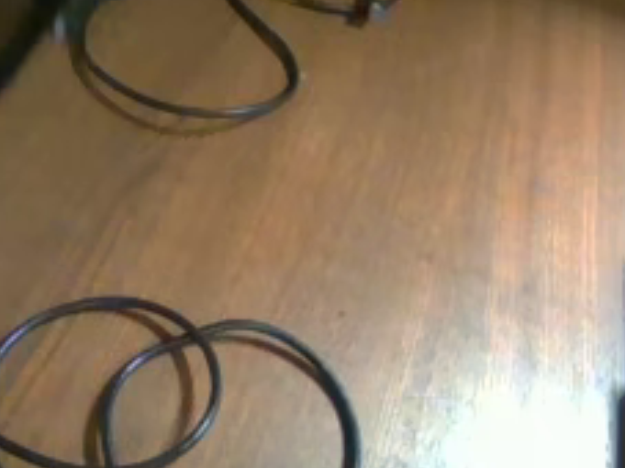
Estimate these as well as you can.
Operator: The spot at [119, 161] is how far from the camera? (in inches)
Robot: 22.2 in
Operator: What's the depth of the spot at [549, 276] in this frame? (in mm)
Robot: 596 mm
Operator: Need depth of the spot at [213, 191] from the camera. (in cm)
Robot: 56.6 cm
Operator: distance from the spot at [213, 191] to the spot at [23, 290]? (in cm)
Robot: 14.2 cm
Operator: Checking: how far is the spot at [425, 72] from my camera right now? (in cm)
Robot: 71.2 cm
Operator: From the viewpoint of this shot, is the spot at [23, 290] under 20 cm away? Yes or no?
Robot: no
